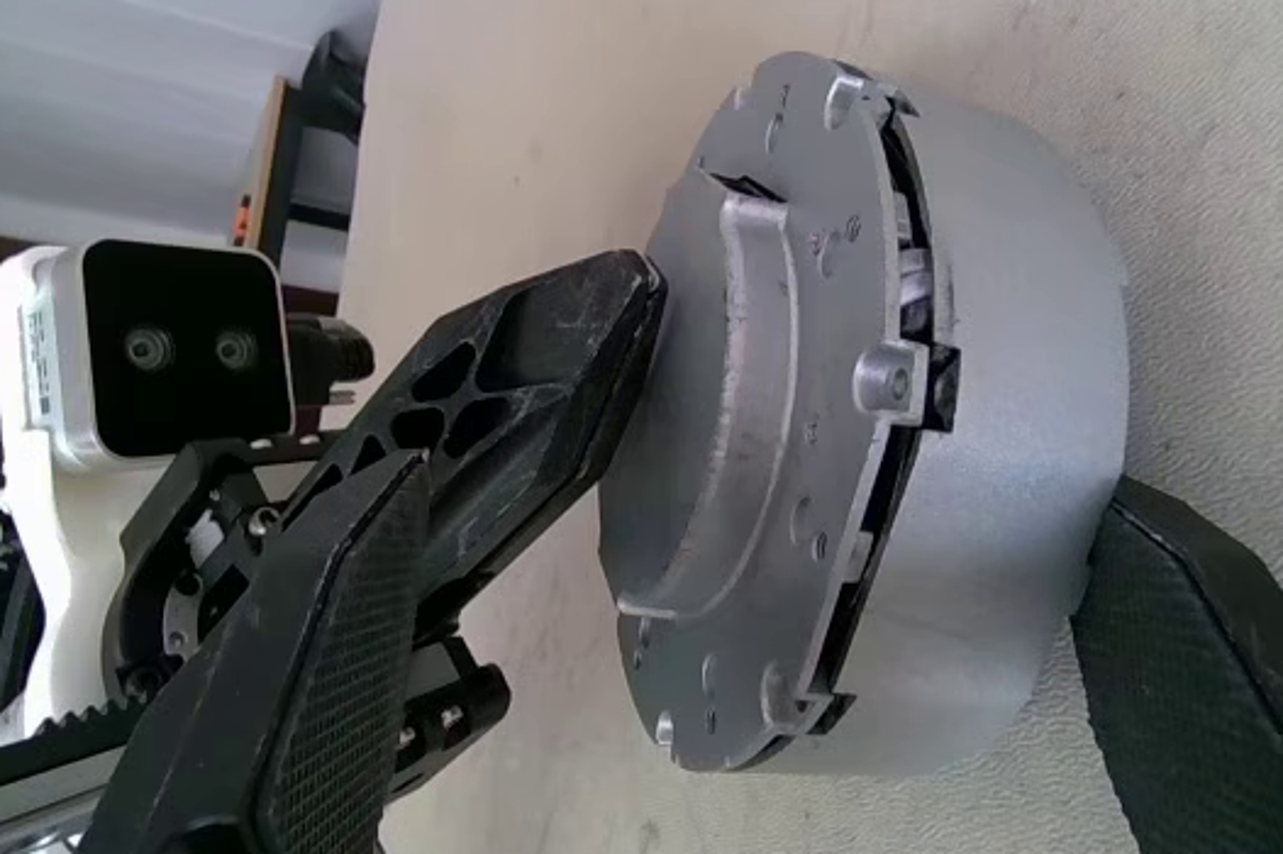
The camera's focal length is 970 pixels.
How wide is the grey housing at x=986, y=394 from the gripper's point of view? approximately 0.054 m
